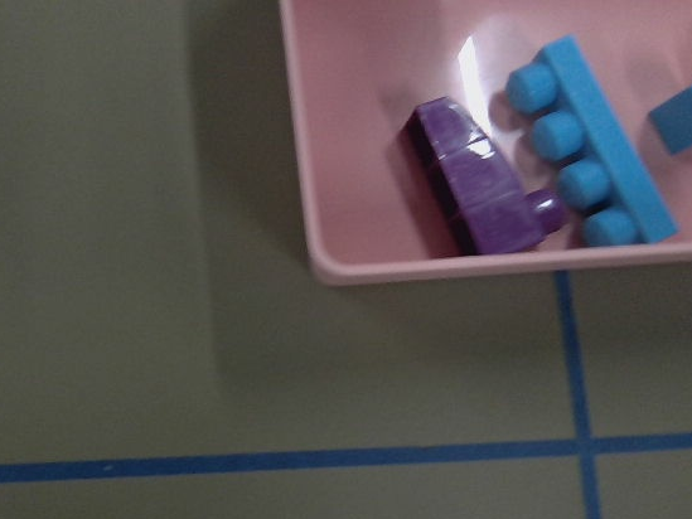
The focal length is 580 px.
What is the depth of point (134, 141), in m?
0.346
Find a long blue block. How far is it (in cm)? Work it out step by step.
Pixel: (605, 183)
Endpoints: (535, 56), (636, 242)
Size in the image = sqrt((636 - 535)^2 + (242 - 56)^2) = 212 px
Actual size: about 12.5 cm
Depth = focal length * actual size / size in the image = 580 * 12.5 / 212 = 34.2 cm
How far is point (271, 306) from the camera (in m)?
0.342
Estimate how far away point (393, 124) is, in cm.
35.6
